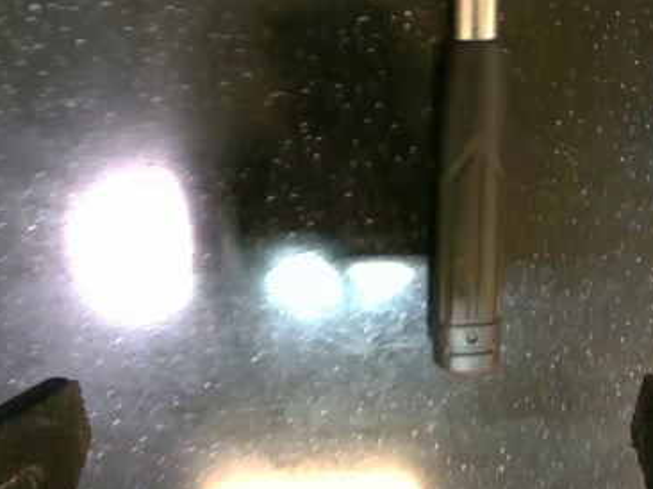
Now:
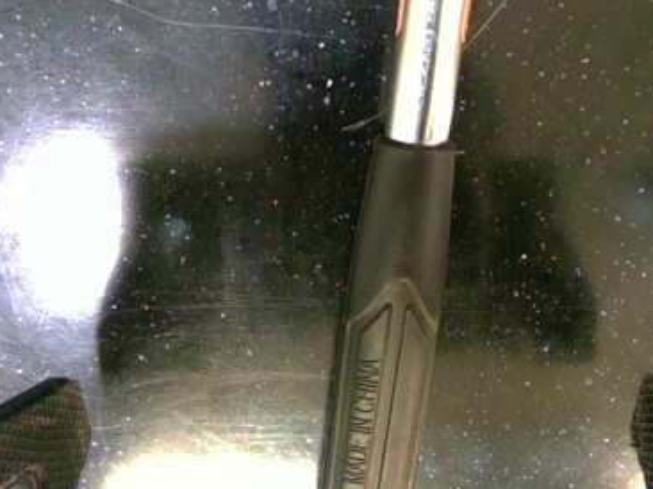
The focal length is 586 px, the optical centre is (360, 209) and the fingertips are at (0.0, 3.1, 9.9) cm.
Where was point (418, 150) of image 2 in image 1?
[477, 45]
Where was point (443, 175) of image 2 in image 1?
[497, 65]
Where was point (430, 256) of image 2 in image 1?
[495, 121]
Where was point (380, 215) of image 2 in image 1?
[458, 96]
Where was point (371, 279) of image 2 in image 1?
[458, 142]
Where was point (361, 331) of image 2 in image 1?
[454, 180]
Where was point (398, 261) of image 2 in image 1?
[474, 126]
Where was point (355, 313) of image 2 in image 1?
[448, 169]
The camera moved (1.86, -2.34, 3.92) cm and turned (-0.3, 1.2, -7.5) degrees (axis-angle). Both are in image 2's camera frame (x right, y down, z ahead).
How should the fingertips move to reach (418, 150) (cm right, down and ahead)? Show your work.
In image 1: (477, 45)
Lens distortion: small
Corrected for the turn = (477, 45) rotated by (0.3, -1.2, 7.5) degrees = (485, 58)
Disparity in y = 58 − 150 = -92 px
Pixels from centre = 58 − 209 = -151 px
Depth = (focal length × move down − pixels from centre × move ahead) ÷ disparity = (586 × (-2.34) − (-151) × 3.92) ÷ (-92) = (-1371.24 − (-591.92)) ÷ (-92) = -779.32 ÷ (-92) = 8.5 cm
Right of the camera = (x − centre x) × depth ÷ focal length = (418 − 360) × 8.5 ÷ 586 = 0.8 cm
Down from the camera = (y − centre y) × depth ÷ focal length = (150 − 209) × 8.5 ÷ 586 = -0.9 cm
From the fingertips = (right, down, depth) − fingertips = (0.8, -0.9, 8.5) − (0.0, 3.1, 9.9) = (0.8, -4.0, -1.4) cm
Between the fingers? no
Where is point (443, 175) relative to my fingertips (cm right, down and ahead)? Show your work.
In image 1: (497, 65)
Lens distortion: small
Corrected for the turn = (497, 65) rotated by (0.3, -1.2, 7.5) degrees = (502, 81)
Disparity in y = 81 − 175 = -94 px
Pixels from centre = 81 − 209 = -128 px
Depth = (focal length × move down − pixels from centre × move ahead) ÷ disparity = (586 × (-2.34) − (-128) × 3.92) ÷ (-94) = (-1371.24 − (-501.76)) ÷ (-94) = -869.48 ÷ (-94) = 9.2 cm
Right of the camera = (x − centre x) × depth ÷ focal length = (443 − 360) × 9.2 ÷ 586 = 1.3 cm
Down from the camera = (y − centre y) × depth ÷ focal length = (175 − 209) × 9.2 ÷ 586 = -0.5 cm
From the fingertips = (right, down, depth) − fingertips = (1.3, -0.5, 9.2) − (0.0, 3.1, 9.9) = (1.3, -3.6, -0.7) cm
Between the fingers? no
